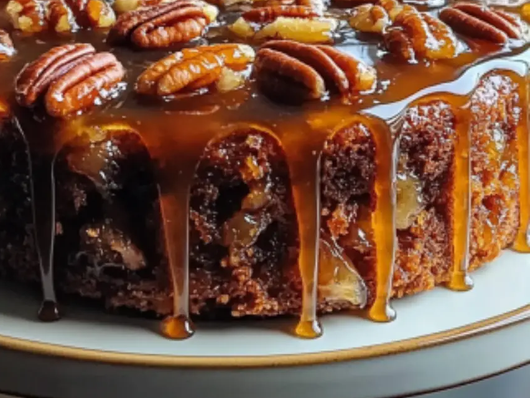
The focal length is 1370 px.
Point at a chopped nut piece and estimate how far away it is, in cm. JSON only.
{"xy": [195, 69], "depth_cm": 34.2}
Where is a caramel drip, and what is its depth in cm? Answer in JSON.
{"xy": [307, 218], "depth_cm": 33.2}
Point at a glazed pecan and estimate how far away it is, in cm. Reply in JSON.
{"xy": [308, 71], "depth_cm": 33.7}
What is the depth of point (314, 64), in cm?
34.2
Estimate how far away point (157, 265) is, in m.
0.34
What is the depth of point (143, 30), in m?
0.36
